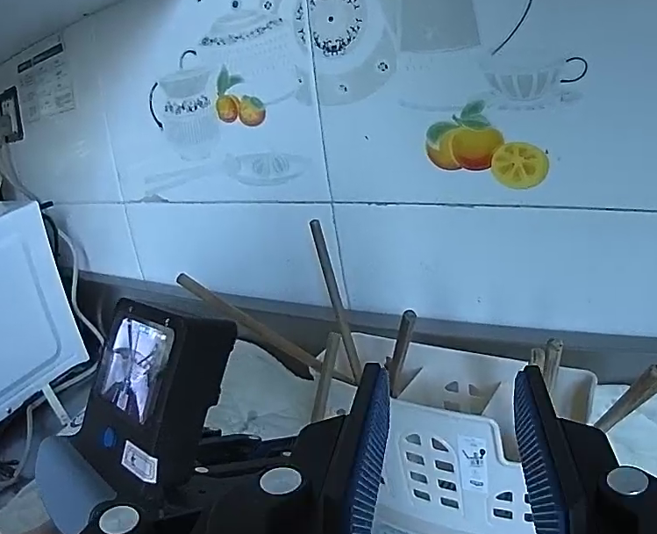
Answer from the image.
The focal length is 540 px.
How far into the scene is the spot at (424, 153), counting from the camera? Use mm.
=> About 430 millimetres
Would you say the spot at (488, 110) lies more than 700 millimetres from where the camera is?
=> No
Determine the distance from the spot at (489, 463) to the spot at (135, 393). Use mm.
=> About 216 millimetres
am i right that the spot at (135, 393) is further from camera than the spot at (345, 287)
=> No
